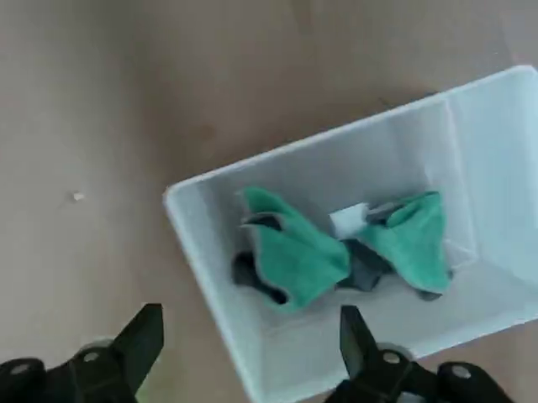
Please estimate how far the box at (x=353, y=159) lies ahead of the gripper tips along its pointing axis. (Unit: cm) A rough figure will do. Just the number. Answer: 22
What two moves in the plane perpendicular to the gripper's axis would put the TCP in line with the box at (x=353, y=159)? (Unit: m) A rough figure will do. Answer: right: 0.10 / up: 0.08
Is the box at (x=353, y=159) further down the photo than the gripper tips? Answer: no
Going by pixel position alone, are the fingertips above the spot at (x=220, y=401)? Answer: yes
